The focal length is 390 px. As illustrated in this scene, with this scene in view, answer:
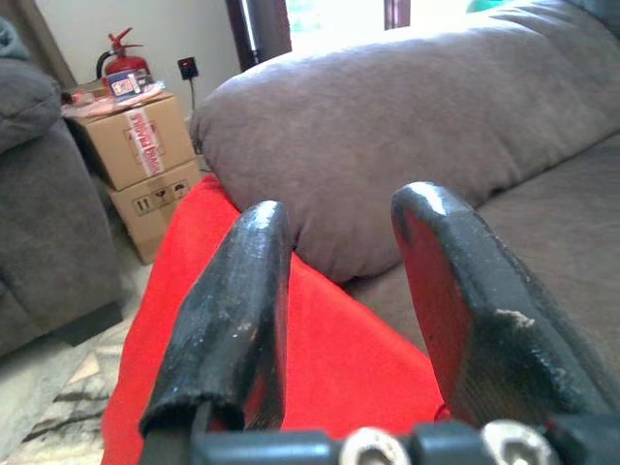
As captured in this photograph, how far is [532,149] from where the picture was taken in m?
0.414

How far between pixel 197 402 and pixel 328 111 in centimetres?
31.7

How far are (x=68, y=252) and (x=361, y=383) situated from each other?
778 millimetres

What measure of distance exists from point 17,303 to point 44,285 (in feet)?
0.203

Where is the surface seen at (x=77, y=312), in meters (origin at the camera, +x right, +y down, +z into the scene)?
(-0.510, 0.182, 0.857)

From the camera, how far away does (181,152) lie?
1050 mm

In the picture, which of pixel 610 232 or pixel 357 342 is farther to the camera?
pixel 610 232

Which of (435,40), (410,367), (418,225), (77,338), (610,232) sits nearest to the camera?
(418,225)

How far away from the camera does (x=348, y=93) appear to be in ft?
1.181

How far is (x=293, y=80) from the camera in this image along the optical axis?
36.9cm

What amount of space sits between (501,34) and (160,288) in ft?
1.604

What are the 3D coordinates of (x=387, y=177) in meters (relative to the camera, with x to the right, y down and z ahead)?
(0.067, -0.044, 0.332)

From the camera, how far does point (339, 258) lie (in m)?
0.326

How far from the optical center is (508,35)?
1.544 ft

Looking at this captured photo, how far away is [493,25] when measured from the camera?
0.488 metres

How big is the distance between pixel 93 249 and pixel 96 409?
0.322 metres

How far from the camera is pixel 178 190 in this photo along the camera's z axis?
3.546 feet

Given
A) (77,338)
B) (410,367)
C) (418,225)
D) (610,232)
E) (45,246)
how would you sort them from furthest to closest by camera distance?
(77,338), (45,246), (610,232), (410,367), (418,225)

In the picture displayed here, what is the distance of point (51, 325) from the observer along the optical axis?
84.2 centimetres

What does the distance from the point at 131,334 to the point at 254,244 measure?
43.4 centimetres

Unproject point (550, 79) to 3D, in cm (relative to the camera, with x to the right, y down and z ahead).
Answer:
(28.0, -17.3, 44.8)

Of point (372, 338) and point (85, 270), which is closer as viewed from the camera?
point (372, 338)

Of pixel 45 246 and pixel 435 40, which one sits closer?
pixel 435 40
